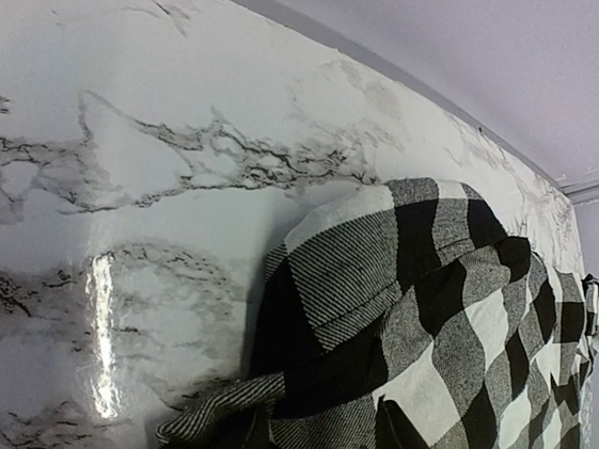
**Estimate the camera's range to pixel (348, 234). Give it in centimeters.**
About 10.4 centimeters

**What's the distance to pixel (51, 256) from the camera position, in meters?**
About 0.075 meters

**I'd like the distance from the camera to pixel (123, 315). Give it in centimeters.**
About 8.3 centimeters

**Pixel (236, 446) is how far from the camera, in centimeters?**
About 6.8 centimeters

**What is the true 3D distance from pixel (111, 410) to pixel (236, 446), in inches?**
About 1.3 inches

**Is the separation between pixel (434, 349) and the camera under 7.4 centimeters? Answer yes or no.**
No

